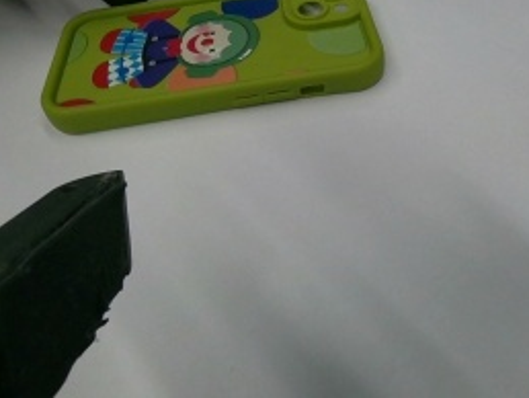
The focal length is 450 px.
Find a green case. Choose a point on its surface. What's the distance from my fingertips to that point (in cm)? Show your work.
Where the fingertips would meet: at (336, 177), depth ≈ 11.2 cm
Green case: at (173, 58), depth ≈ 20.5 cm
Forward = object depth − fingertip depth = 20.5 − 11.2 = 9.3 cm
Right of the fingertips ≈ -6.8 cm
Down from the fingertips ≈ -4.9 cm
Distance = √(forward² + right² + down²) = √(9.3² + (-6.8)² + (-4.9)²) = 12.5 cm
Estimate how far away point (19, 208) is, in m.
0.18
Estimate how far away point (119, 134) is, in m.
0.20
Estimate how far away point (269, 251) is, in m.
0.15
